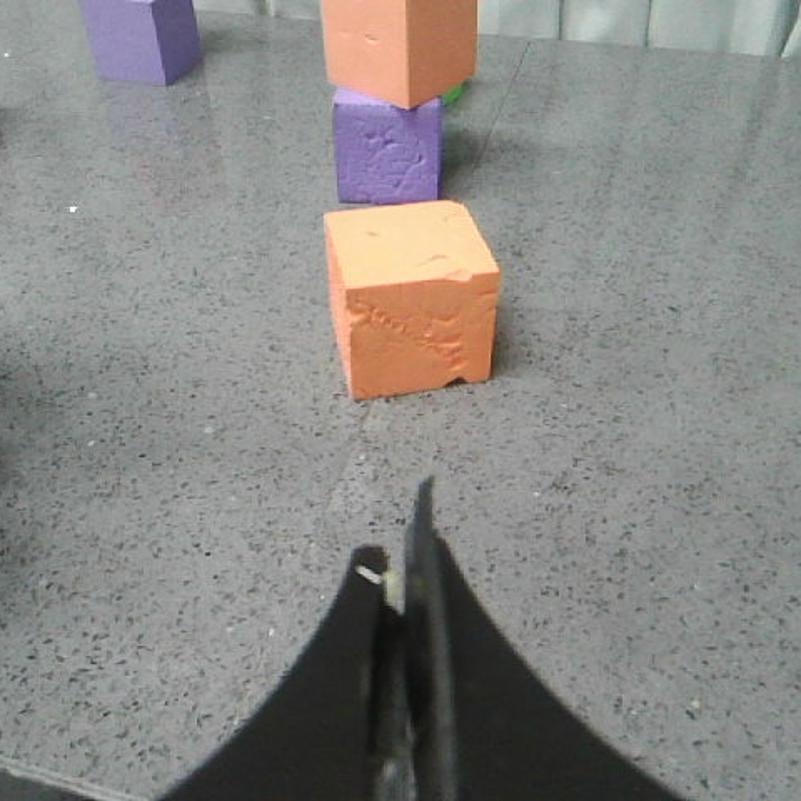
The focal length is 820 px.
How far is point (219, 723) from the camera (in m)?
0.250
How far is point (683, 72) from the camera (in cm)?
62.6
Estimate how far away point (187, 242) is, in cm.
45.6
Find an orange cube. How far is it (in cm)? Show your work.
Pixel: (397, 50)
Edge pixels: (326, 54), (476, 54)
Apparent size = 476 − 326 = 150 px
Physical size ≈ 8.3 cm
Depth = focal length × physical size ÷ apparent size = 820 × 8.3 ÷ 150 = 45.4 cm
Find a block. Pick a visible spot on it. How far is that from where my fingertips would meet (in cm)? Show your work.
Where the fingertips would meet: at (408, 606), depth ≈ 11.7 cm
Block: at (413, 267), depth ≈ 32.7 cm
Ahead = object depth − fingertip depth = 32.7 − 11.7 = 21.0 cm
Right of the fingertips ≈ 0.7 cm
Down from the fingertips ≈ -7.7 cm
Straight-line distance = √(ahead² + right² + down²) = √(21.0² + 0.7² + (-7.7)²) = 22.4 cm
